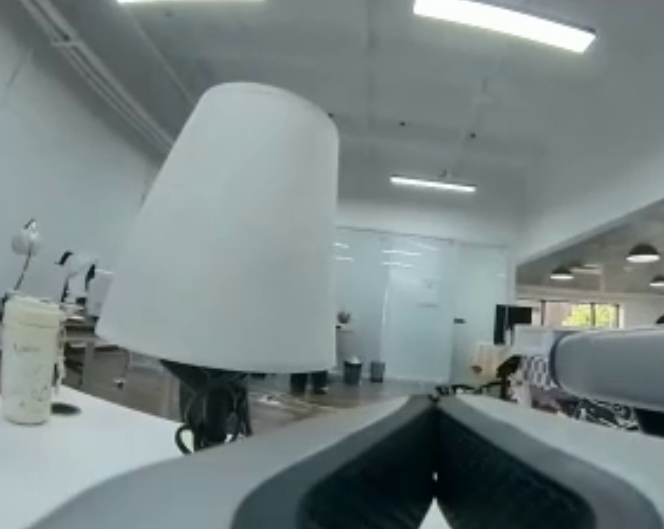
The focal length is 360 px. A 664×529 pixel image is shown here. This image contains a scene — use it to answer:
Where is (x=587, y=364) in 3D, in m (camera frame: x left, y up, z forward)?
(-0.110, -0.048, 0.130)

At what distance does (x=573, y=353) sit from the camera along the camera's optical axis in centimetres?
13.8

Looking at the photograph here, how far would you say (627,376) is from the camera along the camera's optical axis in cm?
11.1

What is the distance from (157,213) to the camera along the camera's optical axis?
0.674ft

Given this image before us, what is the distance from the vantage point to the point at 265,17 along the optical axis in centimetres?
302.6

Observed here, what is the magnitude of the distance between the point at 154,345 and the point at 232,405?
0.090 meters

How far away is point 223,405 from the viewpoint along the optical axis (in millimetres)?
249

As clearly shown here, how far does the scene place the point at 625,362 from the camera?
0.113 meters

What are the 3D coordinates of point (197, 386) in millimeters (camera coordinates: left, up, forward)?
(93, -82, 245)

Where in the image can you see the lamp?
(230, 230)

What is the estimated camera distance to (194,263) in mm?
194

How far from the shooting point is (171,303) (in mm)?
188
